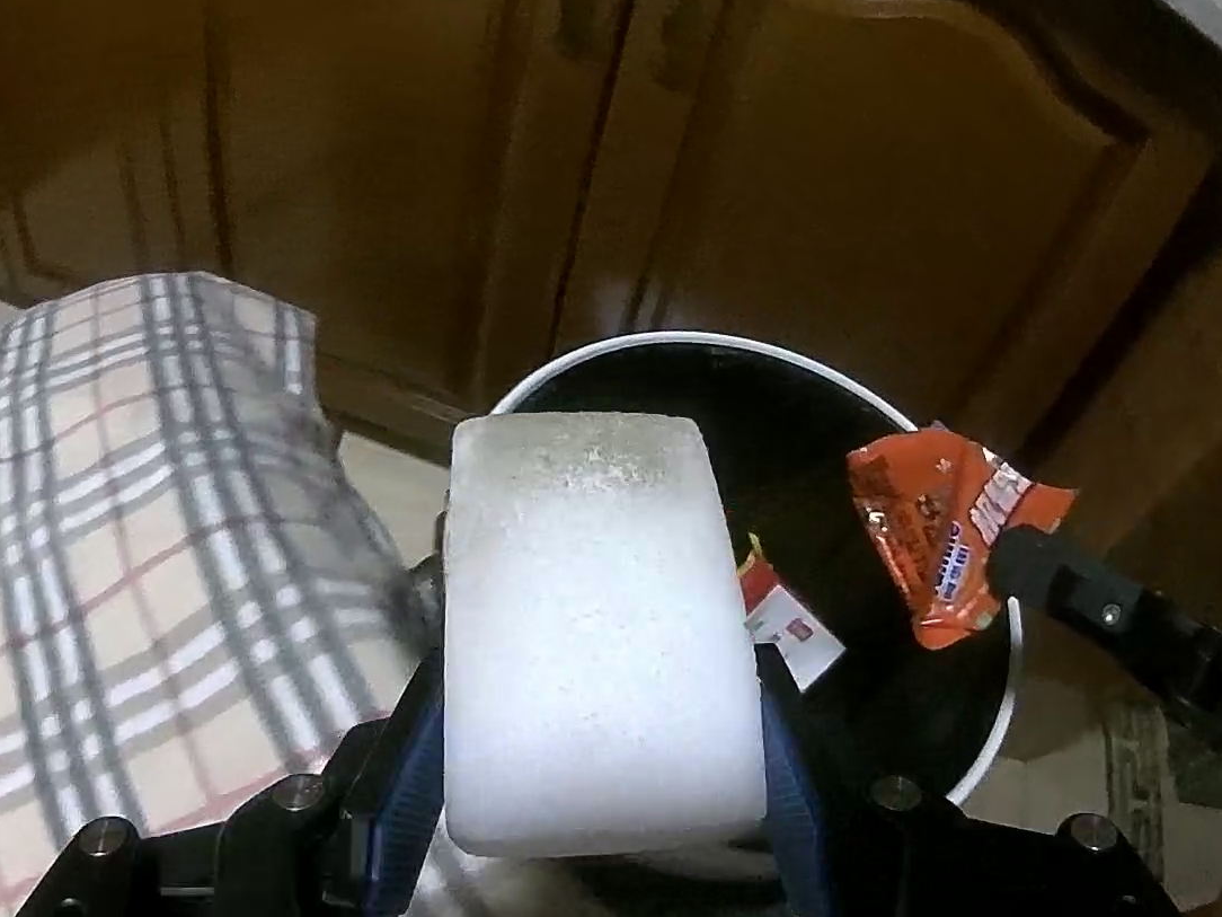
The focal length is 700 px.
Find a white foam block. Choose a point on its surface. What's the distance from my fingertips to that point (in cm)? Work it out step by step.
Where the fingertips would meet: pixel (595, 669), depth ≈ 13.1 cm
White foam block: pixel (601, 653), depth ≈ 9.9 cm
Ahead = object depth - fingertip depth = 9.9 - 13.1 = -3.2 cm
Right of the fingertips ≈ 0.1 cm
Down from the fingertips ≈ -1.1 cm
Total distance = √(ahead² + right² + down²) = √((-3.2)² + 0.1² + (-1.1)²) = 3.4 cm
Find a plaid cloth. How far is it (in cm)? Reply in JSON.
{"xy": [62, 566], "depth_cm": 17.5}
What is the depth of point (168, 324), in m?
0.256
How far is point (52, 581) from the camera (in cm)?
17.2
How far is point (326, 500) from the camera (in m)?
0.236
